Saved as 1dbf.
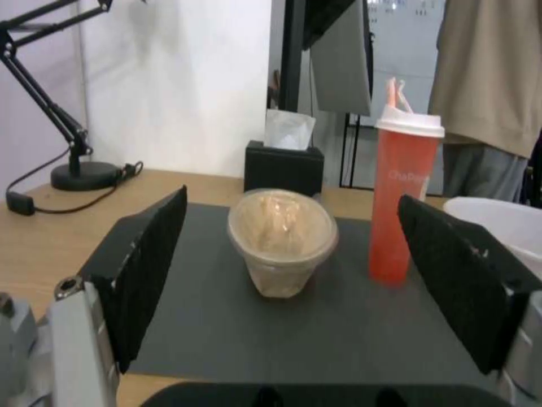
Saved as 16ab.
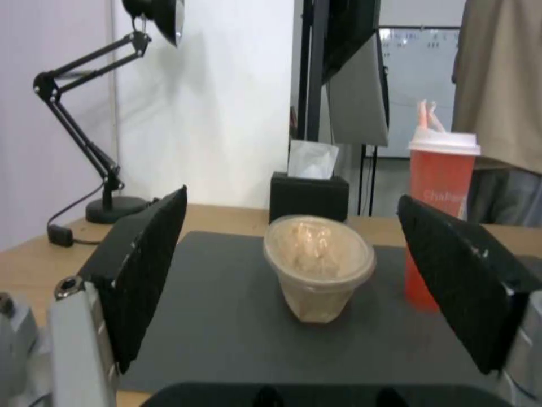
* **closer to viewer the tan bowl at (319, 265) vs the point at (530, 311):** the point at (530, 311)
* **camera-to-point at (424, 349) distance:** 316 mm
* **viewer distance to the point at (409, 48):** 2481 mm
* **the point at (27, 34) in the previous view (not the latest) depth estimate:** 600 mm
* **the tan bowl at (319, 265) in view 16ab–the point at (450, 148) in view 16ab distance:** 210 mm
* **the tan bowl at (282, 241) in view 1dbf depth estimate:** 431 mm
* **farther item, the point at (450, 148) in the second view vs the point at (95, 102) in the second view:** the point at (95, 102) in the second view
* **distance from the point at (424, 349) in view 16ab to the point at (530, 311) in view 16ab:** 293 mm
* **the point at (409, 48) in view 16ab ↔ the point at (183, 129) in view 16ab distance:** 2420 mm
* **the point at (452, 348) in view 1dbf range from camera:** 309 mm
